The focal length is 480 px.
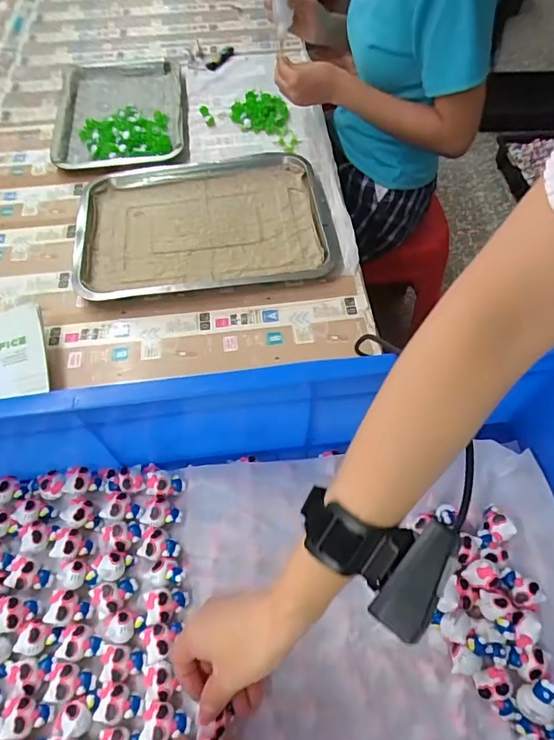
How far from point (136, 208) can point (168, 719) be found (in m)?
0.658

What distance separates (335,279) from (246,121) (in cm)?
41.0

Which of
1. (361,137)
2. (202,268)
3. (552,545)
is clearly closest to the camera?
(552,545)

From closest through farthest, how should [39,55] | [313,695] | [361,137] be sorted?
[313,695]
[361,137]
[39,55]

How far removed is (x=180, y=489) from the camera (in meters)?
0.444

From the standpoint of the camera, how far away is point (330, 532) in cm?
28.5

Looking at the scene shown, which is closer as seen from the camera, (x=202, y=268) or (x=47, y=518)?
(x=47, y=518)

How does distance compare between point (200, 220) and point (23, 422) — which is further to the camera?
point (200, 220)

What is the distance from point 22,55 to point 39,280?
663 millimetres

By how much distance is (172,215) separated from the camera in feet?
2.438

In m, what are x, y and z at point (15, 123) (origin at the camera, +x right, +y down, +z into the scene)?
(-0.481, -0.452, 0.879)

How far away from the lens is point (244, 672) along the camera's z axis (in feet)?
0.994

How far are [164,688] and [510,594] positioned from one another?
28.4 cm

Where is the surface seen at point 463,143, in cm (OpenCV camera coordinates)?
(30.5, -37.0, 78.3)

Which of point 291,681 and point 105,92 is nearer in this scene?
point 291,681

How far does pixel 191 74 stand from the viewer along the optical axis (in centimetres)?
96.8

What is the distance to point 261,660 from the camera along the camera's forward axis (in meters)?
0.300

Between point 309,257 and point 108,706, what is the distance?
553 millimetres

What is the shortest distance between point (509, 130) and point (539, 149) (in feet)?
0.608

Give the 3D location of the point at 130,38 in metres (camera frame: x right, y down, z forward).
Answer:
(-0.328, -0.743, 1.073)

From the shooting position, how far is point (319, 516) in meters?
0.292

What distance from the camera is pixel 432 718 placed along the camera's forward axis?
361 mm

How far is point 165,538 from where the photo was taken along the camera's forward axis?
0.417 m
